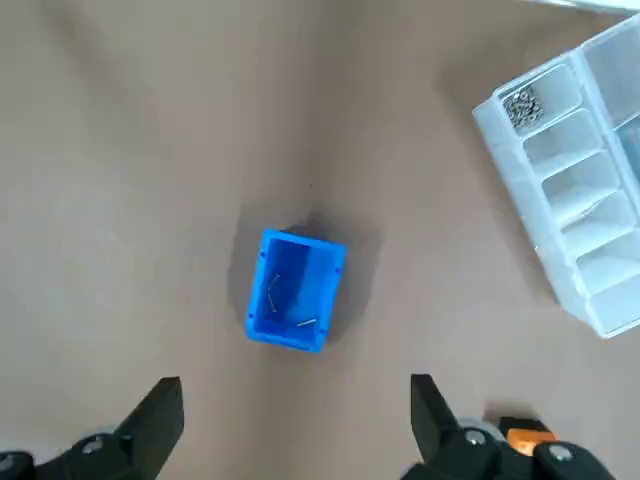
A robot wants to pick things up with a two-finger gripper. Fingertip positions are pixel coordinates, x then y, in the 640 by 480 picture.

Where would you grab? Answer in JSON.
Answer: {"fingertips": [[315, 295], [340, 301]]}

